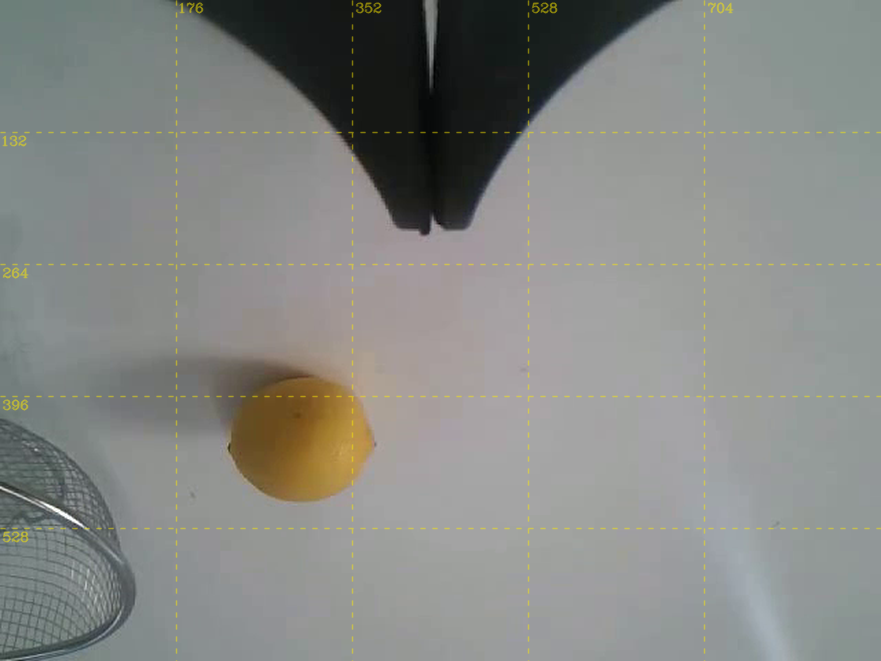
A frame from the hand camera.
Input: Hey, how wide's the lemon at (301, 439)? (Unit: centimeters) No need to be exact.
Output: roughly 6 cm
